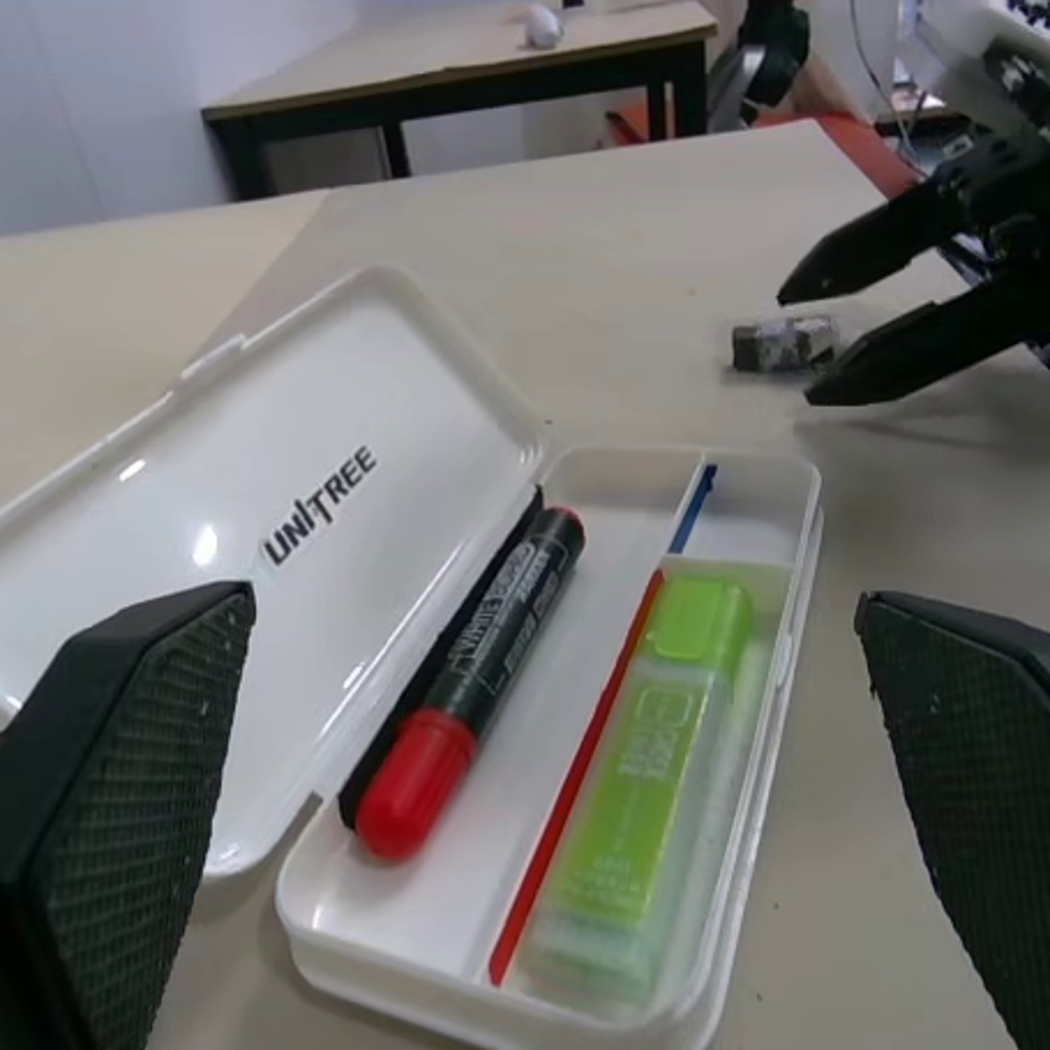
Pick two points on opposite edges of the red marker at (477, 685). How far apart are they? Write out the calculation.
True span: about 1.6 cm
Edges: (443, 665), (498, 698)
Span in the image = sqrt((498 - 443)^2 + (698 - 665)^2) = 64 px
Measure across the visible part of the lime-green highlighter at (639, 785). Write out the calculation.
True span: about 2.4 cm
Edges: (590, 771), (701, 804)
Span in the image = sqrt((701 - 590)^2 + (804 - 771)^2) = 116 px
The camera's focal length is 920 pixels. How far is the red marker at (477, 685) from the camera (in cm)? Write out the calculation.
Depth = focal length * true span / span in the image = 920 * 1.6 / 64 = 23.0 cm
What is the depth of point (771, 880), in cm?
18.2
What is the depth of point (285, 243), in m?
0.638
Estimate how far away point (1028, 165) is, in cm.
26.2
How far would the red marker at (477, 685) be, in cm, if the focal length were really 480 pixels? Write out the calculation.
Depth = focal length * true span / span in the image = 480 * 1.6 / 64 = 12.0 cm
